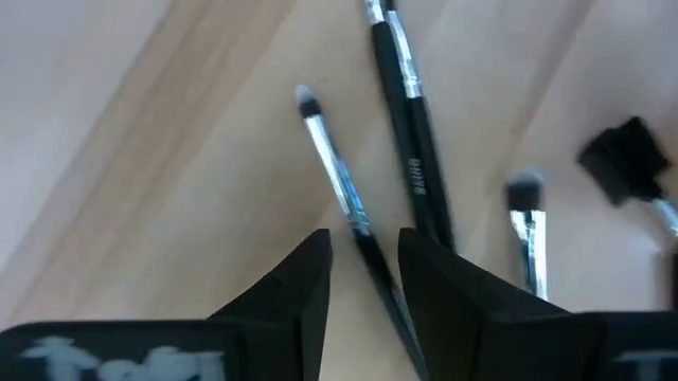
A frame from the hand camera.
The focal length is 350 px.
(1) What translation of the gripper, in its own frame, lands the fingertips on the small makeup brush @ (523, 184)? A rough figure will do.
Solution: 0.05 m right, 0.02 m up, 0.01 m forward
